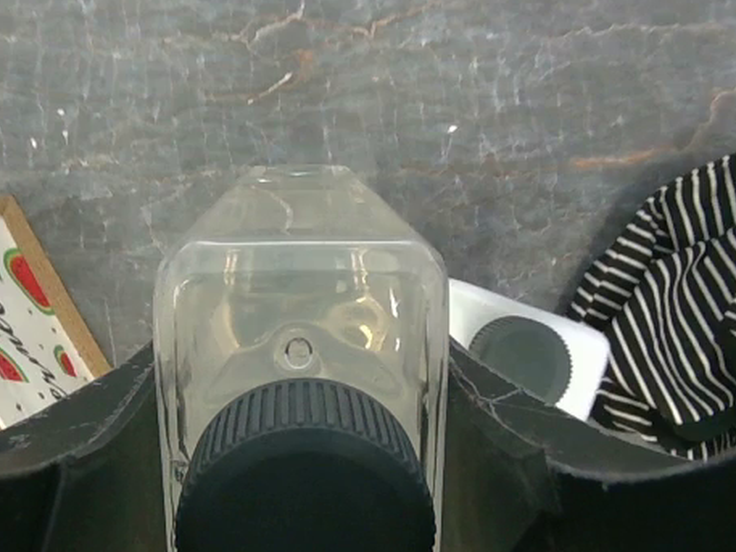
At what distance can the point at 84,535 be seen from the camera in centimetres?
7.1

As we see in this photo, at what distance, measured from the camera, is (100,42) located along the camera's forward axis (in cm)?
38.6

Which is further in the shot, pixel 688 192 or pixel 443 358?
pixel 688 192

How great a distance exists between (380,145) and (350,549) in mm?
343

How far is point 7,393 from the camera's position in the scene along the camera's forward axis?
0.834ft

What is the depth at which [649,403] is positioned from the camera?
1.199 ft

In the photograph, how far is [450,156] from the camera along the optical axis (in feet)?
1.336

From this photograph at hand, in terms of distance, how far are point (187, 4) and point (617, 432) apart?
1.263 feet

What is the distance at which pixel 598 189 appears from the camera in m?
0.416

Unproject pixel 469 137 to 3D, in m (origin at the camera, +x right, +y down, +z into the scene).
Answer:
(0.064, -0.089, 0.408)

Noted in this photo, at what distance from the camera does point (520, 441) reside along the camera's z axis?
0.081m

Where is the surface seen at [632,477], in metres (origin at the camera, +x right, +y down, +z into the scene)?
(0.022, 0.017, 0.054)

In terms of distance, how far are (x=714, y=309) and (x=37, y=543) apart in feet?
1.301

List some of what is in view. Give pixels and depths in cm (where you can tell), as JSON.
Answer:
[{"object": "black-and-white striped cloth", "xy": [717, 309], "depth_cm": 37.9}, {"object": "clear square bottle", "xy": [300, 277]}, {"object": "dark cap", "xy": [532, 350], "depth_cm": 23.4}]

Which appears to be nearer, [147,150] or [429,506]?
[429,506]

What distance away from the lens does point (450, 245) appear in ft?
1.340

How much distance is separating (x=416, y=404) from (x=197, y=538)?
4.3cm

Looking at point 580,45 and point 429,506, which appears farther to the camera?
point 580,45
